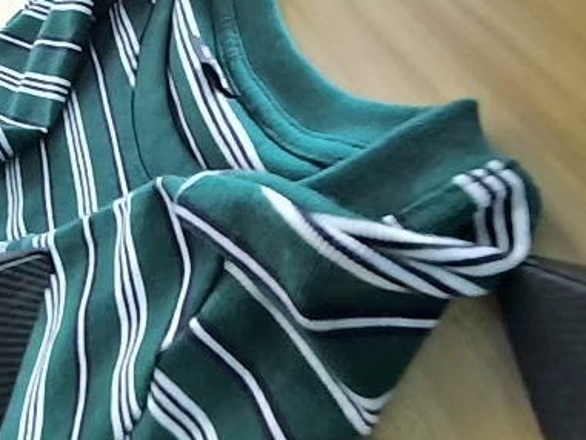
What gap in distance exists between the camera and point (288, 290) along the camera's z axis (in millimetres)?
88

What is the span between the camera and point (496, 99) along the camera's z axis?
0.116m

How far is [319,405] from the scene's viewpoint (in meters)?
0.088

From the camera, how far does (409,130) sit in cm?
9.6

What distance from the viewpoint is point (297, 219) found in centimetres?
8.5

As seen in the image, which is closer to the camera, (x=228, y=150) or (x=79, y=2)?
(x=228, y=150)

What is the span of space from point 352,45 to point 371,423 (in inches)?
4.14

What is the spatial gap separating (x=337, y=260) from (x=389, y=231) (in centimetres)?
1.0

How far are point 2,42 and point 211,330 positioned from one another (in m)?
0.181

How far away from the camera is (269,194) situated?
8.9 cm

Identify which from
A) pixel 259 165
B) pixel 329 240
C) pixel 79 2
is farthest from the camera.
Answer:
pixel 79 2

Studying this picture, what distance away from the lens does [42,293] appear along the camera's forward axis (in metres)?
0.087

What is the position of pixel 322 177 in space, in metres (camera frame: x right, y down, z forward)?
(0.006, -0.009, 0.098)

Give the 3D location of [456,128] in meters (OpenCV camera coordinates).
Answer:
(0.033, -0.018, 0.096)

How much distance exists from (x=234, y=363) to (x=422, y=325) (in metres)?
0.037

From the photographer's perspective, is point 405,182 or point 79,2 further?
point 79,2

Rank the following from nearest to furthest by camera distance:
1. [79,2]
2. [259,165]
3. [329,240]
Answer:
[329,240] < [259,165] < [79,2]

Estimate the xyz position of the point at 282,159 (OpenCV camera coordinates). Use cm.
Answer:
(-0.3, -1.5, 11.6)

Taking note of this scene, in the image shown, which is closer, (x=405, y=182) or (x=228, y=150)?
(x=405, y=182)

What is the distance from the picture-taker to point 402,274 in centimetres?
8.2

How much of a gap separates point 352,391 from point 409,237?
0.031 meters

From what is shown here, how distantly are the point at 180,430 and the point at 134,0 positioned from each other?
0.183 meters

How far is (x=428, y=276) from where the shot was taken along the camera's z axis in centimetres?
8.2
